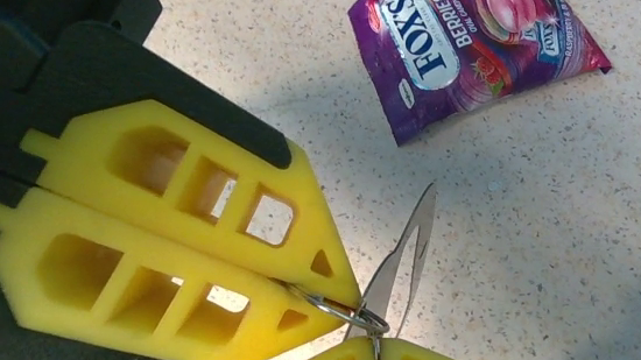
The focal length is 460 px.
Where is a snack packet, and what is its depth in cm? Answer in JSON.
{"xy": [474, 34], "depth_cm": 32.3}
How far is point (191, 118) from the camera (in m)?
0.075
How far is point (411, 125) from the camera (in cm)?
32.2
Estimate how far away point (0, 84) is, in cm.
6.3
